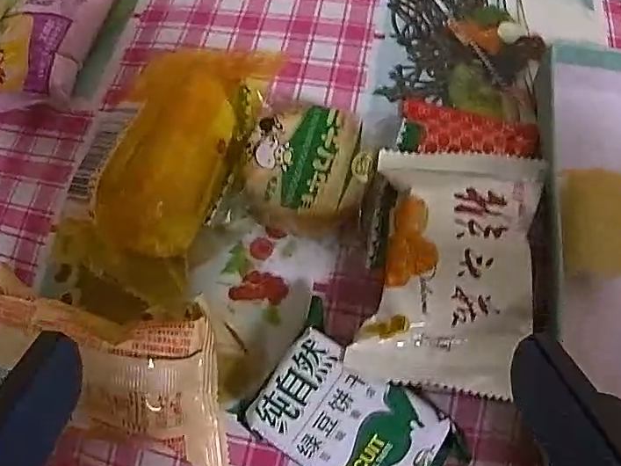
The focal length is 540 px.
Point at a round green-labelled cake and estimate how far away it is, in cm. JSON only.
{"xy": [309, 163], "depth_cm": 20.8}
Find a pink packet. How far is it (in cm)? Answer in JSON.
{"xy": [59, 32], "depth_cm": 23.3}
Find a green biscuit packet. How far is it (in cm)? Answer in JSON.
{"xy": [357, 418], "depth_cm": 16.3}
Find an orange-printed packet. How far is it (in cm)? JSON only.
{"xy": [138, 374], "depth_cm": 15.9}
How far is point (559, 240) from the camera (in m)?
0.175
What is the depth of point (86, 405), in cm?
16.1
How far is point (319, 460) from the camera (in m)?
0.158
